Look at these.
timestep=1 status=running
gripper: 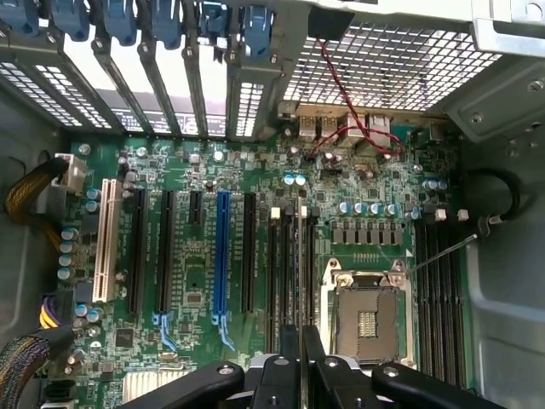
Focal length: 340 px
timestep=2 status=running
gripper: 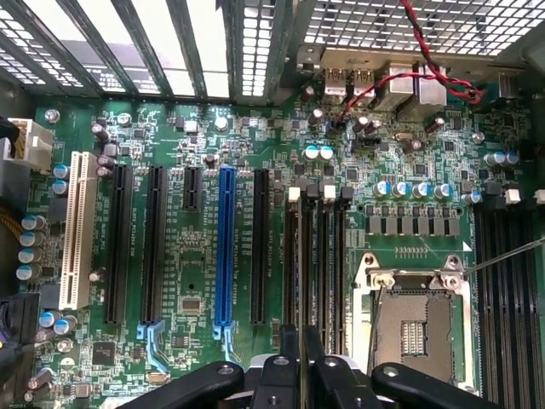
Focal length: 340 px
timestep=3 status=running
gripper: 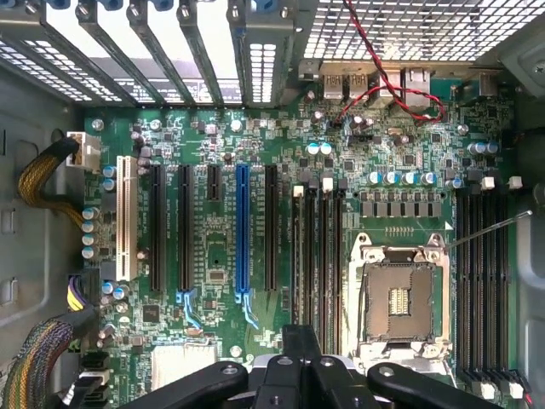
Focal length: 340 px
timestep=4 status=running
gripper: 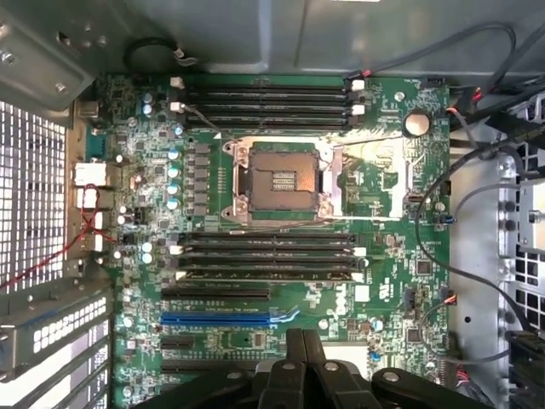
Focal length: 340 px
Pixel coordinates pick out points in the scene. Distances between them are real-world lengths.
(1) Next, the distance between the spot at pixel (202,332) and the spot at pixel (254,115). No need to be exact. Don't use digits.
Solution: one hundred ninety millimetres
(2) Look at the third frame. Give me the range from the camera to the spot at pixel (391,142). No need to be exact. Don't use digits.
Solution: two hundred fifty millimetres
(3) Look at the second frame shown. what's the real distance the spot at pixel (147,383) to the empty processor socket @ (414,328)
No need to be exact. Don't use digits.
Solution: one hundred sixty-two millimetres
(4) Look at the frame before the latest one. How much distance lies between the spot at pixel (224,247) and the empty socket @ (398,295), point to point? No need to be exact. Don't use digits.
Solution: one hundred thirty-five millimetres
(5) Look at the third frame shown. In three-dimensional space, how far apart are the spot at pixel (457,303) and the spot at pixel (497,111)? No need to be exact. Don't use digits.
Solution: one hundred fifty millimetres
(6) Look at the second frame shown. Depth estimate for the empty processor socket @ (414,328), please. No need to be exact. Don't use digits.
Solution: two hundred six millimetres
